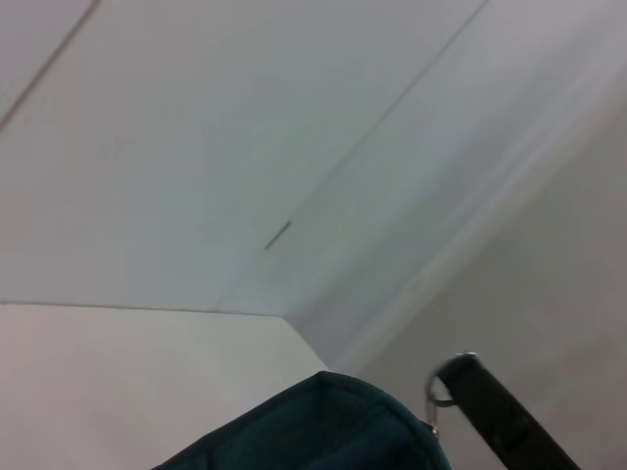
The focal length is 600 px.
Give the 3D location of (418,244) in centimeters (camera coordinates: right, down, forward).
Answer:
(20.9, 1.3, 111.4)

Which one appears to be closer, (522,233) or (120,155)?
(120,155)

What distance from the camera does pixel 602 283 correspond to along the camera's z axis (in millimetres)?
1546

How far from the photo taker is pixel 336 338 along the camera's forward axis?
1.22m

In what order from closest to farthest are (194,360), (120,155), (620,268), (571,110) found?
(120,155) < (194,360) < (571,110) < (620,268)

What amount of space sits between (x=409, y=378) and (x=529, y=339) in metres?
0.34

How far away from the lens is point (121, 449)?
1.356ft

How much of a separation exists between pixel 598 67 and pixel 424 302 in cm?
74.0

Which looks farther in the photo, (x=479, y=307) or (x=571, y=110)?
(x=479, y=307)

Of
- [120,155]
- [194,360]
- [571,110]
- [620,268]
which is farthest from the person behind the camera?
[620,268]

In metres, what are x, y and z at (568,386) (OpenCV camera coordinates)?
(0.677, 0.386, 1.560)

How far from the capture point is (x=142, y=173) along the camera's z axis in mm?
439

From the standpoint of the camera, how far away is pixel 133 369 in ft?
1.65

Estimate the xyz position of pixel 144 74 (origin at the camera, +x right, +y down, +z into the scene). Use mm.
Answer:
(-101, -101, 372)

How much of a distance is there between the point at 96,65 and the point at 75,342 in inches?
9.13

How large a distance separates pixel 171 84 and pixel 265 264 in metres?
0.34

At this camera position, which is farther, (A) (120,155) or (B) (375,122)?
(B) (375,122)

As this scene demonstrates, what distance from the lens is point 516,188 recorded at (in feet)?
4.43

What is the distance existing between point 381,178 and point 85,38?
480 mm

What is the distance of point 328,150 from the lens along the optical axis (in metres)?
0.60

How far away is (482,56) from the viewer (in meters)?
0.69

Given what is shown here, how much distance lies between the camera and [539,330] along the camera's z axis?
158.1 centimetres

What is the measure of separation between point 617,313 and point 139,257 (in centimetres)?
139.4
